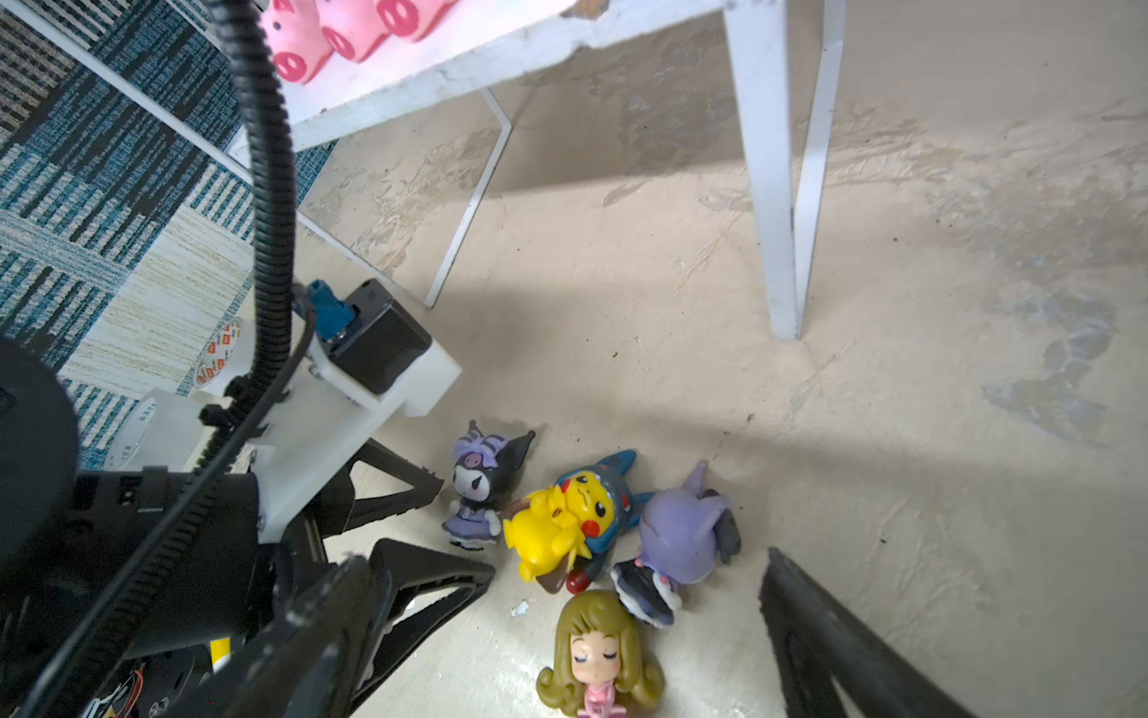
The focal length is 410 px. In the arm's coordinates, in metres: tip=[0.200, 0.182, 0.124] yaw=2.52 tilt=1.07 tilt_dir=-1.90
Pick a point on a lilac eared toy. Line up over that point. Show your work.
Lilac eared toy: pixel (687, 527)
Going straight down, the gripper lands at: (665, 593)
Error right in the picture ≈ 0.013 m
Error up in the picture ≈ 0.021 m
Picture right, in the arm's axes = (cos(yaw), sin(yaw)) = (cos(2.52), sin(2.52)) = (-0.813, 0.582)
Picture up, in the arm's axes = (-sin(yaw), cos(yaw)) = (-0.582, -0.813)
Move = error right · picture right + error up · picture up = 0.013 · (-0.813, 0.582) + 0.021 · (-0.582, -0.813) = (-0.023, -0.010) m
Target = tip + move = (0.200, 0.182) + (-0.023, -0.010) = (0.177, 0.172) m
Distance to move = √((-0.023)² + (-0.010)²) = 0.025 m
Lined up before the move (within 0.02 m)? 0.025 ≥ 0.02, so no
